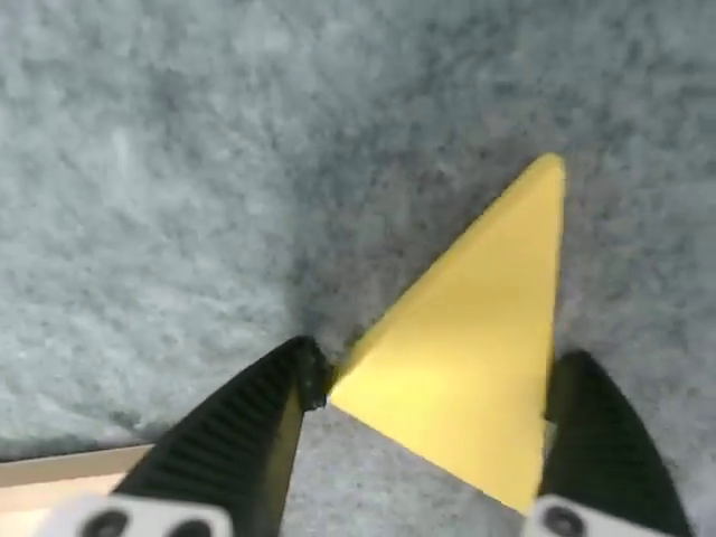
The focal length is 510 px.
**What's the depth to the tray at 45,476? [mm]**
129mm, roughly.

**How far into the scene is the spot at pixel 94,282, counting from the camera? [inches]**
4.3in, roughly.

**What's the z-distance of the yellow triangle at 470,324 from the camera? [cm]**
The camera is 10.1cm from the yellow triangle at 470,324.

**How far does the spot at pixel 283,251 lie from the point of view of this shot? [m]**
That's 0.103m.

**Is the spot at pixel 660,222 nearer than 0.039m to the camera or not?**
No

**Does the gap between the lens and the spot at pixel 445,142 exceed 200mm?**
No

